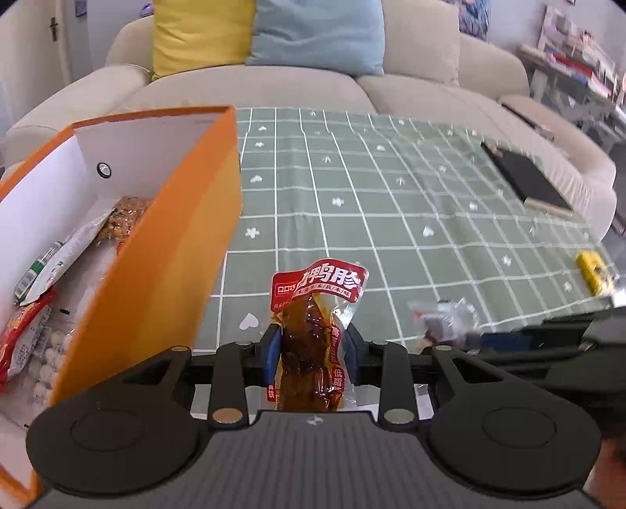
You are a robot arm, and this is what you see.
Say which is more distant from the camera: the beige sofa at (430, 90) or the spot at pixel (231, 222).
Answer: the beige sofa at (430, 90)
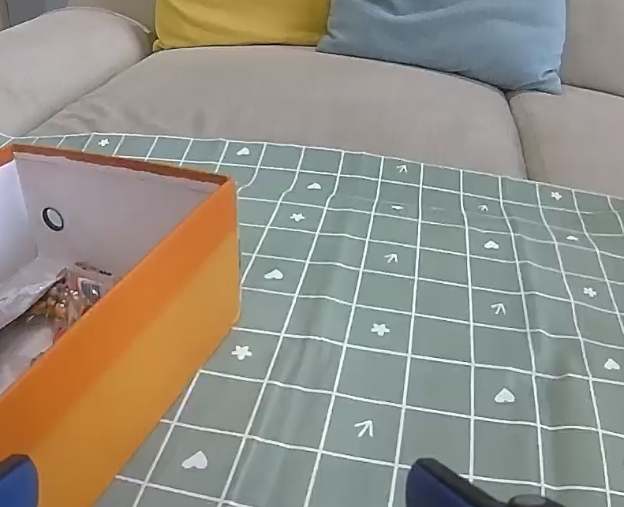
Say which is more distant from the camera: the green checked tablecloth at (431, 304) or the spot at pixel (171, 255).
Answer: the green checked tablecloth at (431, 304)
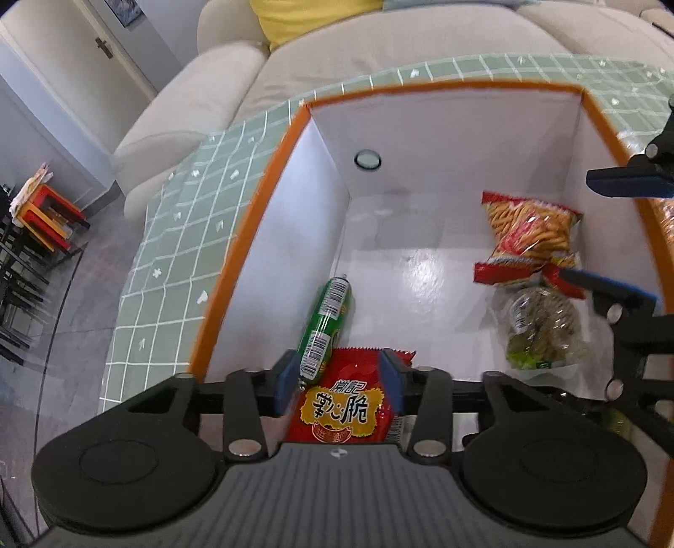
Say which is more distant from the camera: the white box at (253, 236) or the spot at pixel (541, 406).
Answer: the white box at (253, 236)
